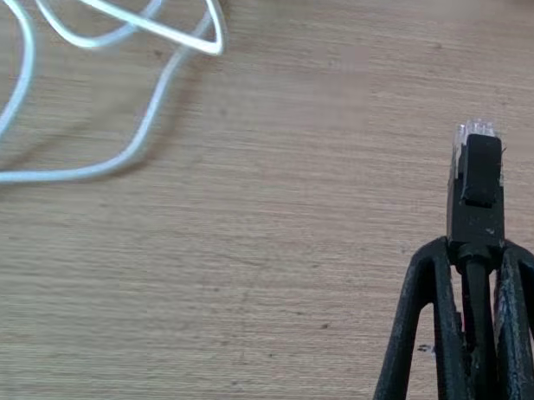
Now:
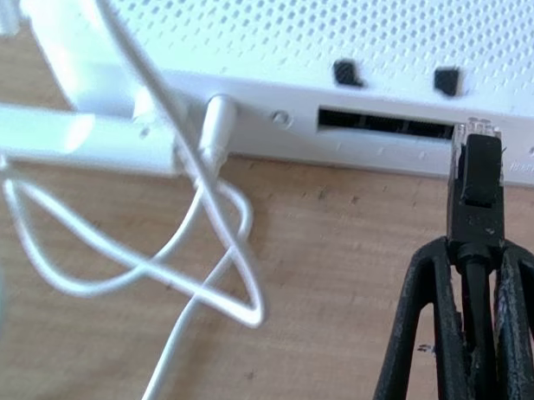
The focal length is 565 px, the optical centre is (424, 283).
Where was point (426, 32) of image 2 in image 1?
out of view
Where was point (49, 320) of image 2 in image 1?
[67, 64]
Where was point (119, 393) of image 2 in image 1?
[124, 111]
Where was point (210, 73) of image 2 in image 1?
out of view
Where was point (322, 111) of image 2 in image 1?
out of view
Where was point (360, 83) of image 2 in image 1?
out of view
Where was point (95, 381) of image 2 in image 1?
[106, 103]
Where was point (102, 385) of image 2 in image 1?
[111, 106]
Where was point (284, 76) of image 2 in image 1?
out of view
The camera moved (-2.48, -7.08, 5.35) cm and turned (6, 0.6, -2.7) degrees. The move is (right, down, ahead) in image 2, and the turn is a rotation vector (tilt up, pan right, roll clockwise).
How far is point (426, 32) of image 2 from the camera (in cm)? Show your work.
Match in image 1: out of view, so can't triangulate
Depth ≈ 17.6 cm
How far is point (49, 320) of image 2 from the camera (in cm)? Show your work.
Match in image 1: (67, 64)
Lens distortion: small
With the camera's turn undone = (67, 64) rotated by (-6, -0.6, 2.7) degrees = (81, 112)
Shift in y = 112 - 320 = -208 px
Pixels from centre = 112 - 283 = -171 px
Depth = (focal length · move down - pixels from centre · move ahead) / shift = (565 · (-7.08) - (-171) · 5.35) / (-208) = (-4000.2 - (-914.85)) / (-208) = -3085.35 / (-208) = 14.8 cm
